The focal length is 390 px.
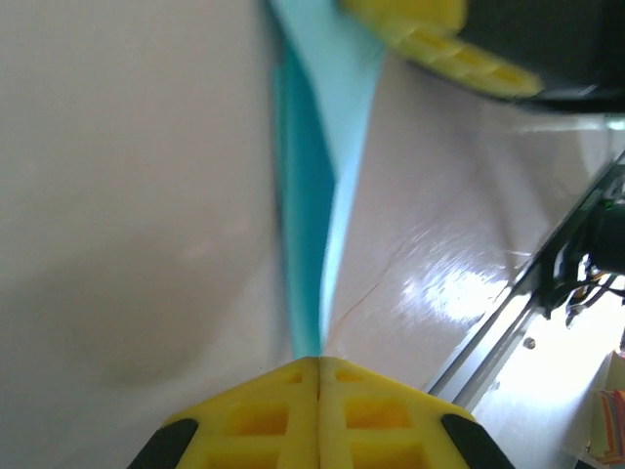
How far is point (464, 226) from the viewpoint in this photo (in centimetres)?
19.4

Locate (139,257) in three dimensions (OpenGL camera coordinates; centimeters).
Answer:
(-4.0, -0.5, -8.8)

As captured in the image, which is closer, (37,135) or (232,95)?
(37,135)

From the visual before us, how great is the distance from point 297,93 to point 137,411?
9.3cm

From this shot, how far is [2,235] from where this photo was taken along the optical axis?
0.071 metres

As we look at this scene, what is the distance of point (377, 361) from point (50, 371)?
0.121 meters

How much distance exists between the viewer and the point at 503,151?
8.18 inches

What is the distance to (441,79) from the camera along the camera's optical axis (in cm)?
15.5

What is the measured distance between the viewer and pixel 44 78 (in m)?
0.070

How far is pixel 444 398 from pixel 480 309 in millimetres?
56

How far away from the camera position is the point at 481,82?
0.112 meters

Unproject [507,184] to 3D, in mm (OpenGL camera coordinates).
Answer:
(112, 29, -220)

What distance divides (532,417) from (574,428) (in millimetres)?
249

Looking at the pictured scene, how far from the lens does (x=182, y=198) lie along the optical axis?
92 millimetres

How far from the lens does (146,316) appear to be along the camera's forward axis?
0.093 m

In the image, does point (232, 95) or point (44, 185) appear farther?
point (232, 95)

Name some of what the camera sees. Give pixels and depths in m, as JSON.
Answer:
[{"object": "paper", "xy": [308, 195], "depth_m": 0.114}]
